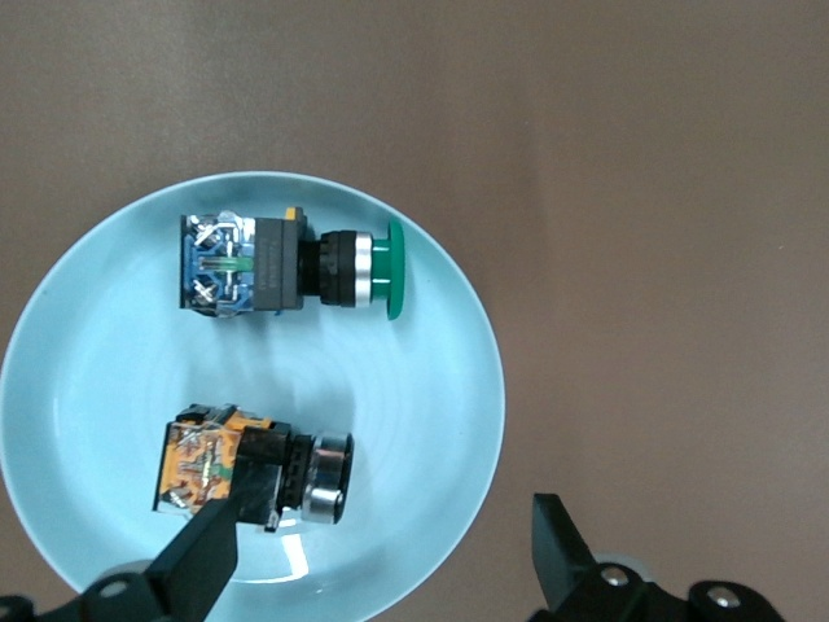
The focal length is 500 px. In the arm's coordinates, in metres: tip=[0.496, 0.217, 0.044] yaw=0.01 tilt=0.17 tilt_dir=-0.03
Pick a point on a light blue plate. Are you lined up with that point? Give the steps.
Light blue plate: pixel (108, 359)
Spot straight below the gripper: (374, 449)
Error right in the picture ≈ -0.103 m
Error up in the picture ≈ 0.044 m
Picture right, in the arm's axes = (cos(yaw), sin(yaw)) = (cos(0.01), sin(0.01)) = (1.000, 0.010)
Picture up, in the arm's axes = (-sin(yaw), cos(yaw)) = (-0.010, 1.000)
Move = error right × picture right + error up × picture up = -0.103 × (1.000, 0.010) + 0.044 × (-0.010, 1.000) = (-0.103, 0.043) m
Goal = tip + move = (0.496, 0.217) + (-0.103, 0.043) = (0.393, 0.260) m
Distance to move = √((-0.103)² + 0.043²) = 0.112 m
Lined up (within 0.02 m)? 0.112 ≥ 0.02, so no
